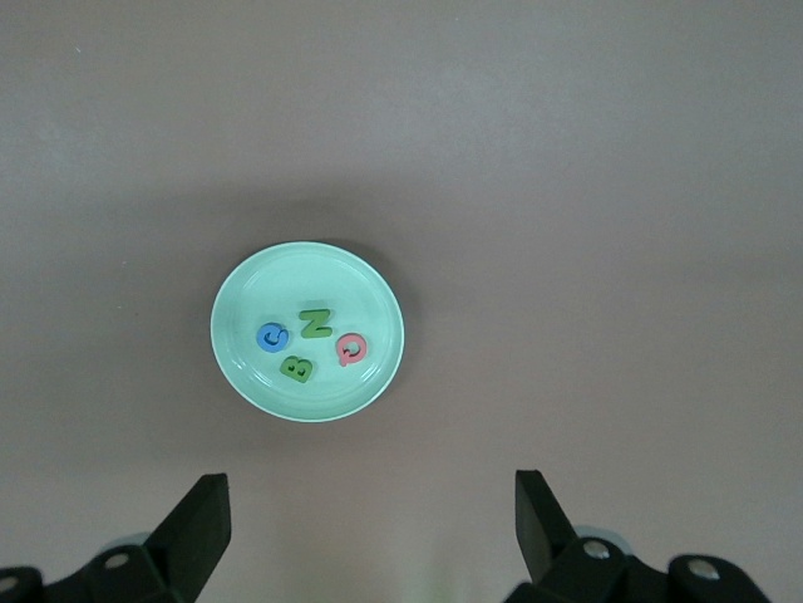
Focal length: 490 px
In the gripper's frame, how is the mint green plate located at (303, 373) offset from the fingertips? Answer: 0.097 m left / 0.059 m down / 0.364 m forward
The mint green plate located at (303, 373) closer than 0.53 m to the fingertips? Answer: yes
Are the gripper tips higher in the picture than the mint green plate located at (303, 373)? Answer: no
